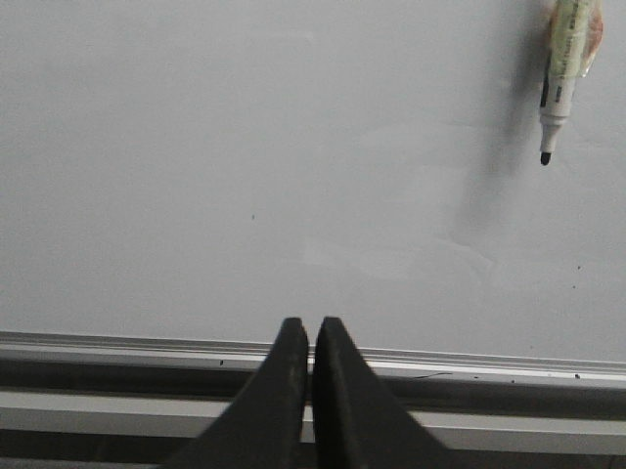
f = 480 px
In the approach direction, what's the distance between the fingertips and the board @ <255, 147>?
The approach-axis offset between the TCP and the board @ <255, 147> is 16.3 centimetres.
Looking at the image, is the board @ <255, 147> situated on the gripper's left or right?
From the hand's current position, the board @ <255, 147> is to the left.
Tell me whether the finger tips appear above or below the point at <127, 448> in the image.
The finger tips appear above the point at <127, 448> in the image.
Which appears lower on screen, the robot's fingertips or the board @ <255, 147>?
In the picture, the robot's fingertips appear lower than the board @ <255, 147>.
